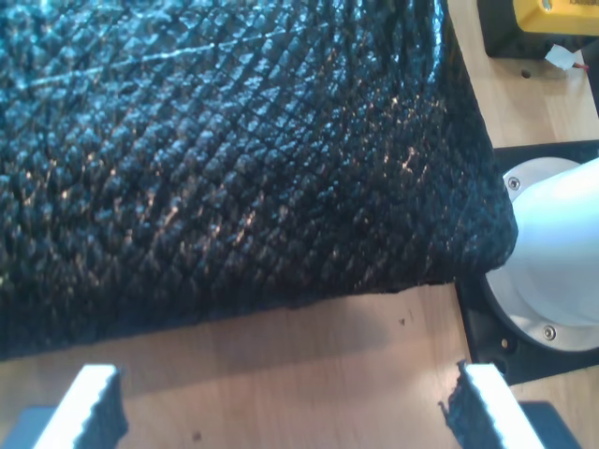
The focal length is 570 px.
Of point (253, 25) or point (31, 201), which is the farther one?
point (253, 25)

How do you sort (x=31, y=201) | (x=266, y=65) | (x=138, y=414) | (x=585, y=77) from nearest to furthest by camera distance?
(x=31, y=201)
(x=266, y=65)
(x=138, y=414)
(x=585, y=77)

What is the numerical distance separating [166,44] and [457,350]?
9.44 inches

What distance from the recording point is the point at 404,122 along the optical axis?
25.2 cm

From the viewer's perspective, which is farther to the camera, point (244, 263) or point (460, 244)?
point (460, 244)

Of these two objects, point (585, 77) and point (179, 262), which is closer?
point (179, 262)

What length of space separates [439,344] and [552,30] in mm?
209

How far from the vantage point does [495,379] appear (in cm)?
11.6

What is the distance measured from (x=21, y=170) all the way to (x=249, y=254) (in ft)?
0.28

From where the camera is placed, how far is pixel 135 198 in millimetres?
213

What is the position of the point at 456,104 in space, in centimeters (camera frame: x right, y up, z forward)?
(7.3, 5.8, 26.8)

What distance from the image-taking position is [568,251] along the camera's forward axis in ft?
0.98

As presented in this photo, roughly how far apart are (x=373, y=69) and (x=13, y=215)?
159mm

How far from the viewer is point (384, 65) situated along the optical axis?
0.850ft

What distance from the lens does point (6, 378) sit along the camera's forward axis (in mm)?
276

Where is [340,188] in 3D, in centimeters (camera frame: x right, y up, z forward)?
(1.6, 1.7, 23.6)

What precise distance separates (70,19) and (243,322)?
0.558 feet

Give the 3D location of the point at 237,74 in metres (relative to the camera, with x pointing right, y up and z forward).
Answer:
(-0.026, 0.064, 0.238)

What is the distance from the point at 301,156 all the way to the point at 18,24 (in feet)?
0.40

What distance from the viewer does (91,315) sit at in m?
0.20

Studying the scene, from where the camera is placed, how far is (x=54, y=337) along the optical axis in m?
0.20

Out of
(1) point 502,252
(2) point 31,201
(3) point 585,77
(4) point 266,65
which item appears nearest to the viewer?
(2) point 31,201

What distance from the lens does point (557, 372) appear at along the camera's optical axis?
36.1 centimetres
